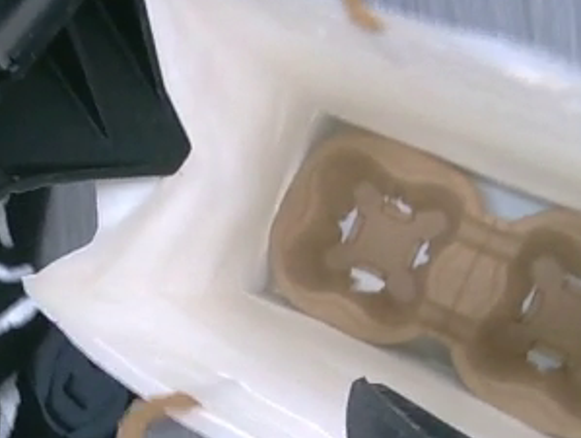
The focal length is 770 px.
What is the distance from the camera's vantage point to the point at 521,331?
16.51 inches

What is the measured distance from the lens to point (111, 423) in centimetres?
43.3

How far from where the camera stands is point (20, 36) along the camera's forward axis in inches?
6.11

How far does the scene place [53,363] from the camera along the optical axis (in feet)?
1.494

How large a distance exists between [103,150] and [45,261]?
1.355 feet

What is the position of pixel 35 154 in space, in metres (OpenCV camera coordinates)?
(-0.065, -0.017, 0.192)

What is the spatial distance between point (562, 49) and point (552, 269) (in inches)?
4.89

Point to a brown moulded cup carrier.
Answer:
(488, 279)

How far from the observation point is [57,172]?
0.197 meters

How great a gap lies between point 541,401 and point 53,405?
28.1cm

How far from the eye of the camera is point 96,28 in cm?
19.8

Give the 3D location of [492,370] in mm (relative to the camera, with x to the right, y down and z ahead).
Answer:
(106, 81, 413)

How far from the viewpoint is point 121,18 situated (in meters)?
0.201

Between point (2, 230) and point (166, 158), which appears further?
point (2, 230)

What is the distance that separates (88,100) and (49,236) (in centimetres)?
42.1

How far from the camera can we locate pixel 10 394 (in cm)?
54.5
